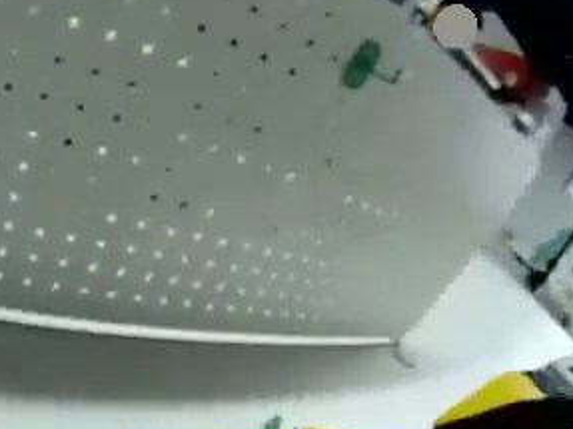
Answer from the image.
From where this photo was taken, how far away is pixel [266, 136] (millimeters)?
about 324 millimeters
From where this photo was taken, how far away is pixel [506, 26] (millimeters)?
about 3520 millimeters
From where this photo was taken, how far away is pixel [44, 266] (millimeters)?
about 298 millimeters
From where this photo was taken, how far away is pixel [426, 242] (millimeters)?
about 521 millimeters
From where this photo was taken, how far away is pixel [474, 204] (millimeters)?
about 526 millimeters
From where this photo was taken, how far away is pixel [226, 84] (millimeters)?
about 284 millimeters
